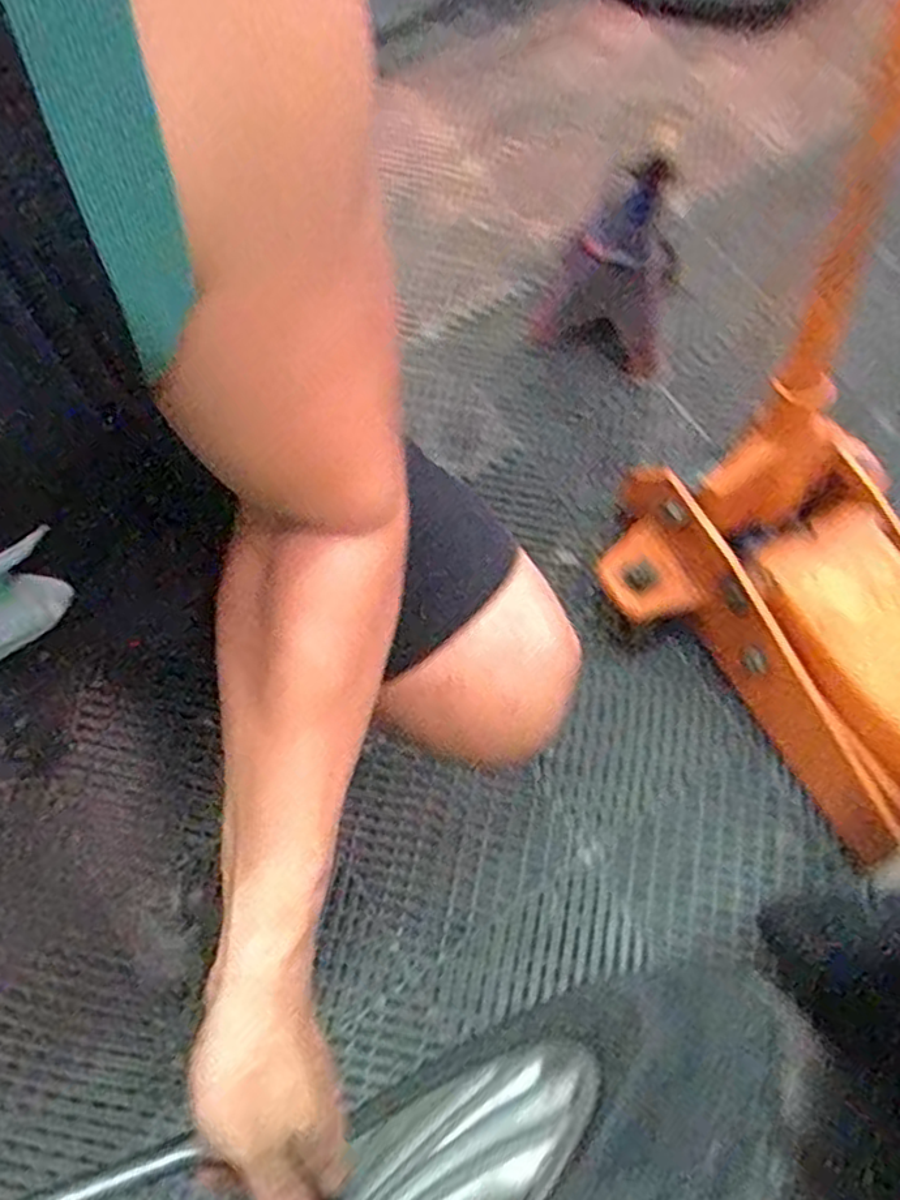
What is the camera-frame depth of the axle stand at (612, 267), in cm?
92.9
